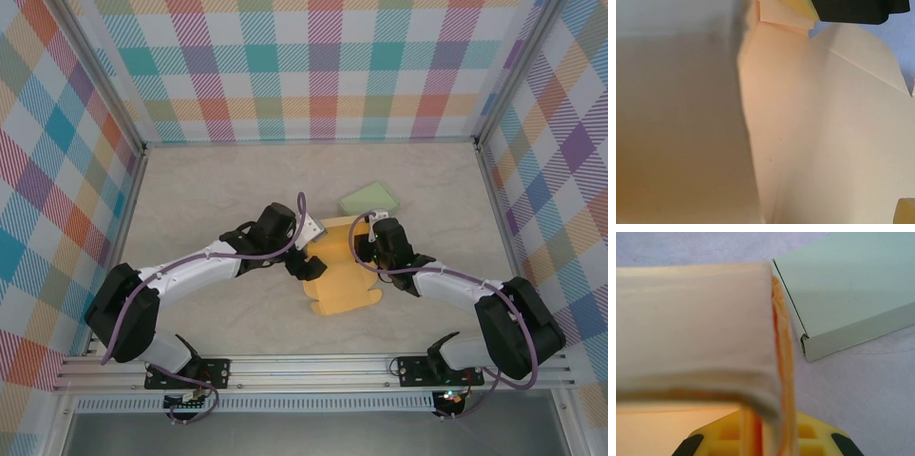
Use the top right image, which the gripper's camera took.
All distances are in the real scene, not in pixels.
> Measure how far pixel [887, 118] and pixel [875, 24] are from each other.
About 92 mm
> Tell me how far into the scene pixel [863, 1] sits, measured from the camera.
About 130 mm
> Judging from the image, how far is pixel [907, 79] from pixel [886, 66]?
About 32 mm
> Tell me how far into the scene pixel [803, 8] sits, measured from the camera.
About 147 mm
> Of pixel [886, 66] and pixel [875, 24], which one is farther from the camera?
Pixel [886, 66]
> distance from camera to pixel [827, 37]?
About 208 mm
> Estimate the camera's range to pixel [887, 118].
About 205 mm
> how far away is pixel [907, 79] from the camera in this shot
About 245 mm
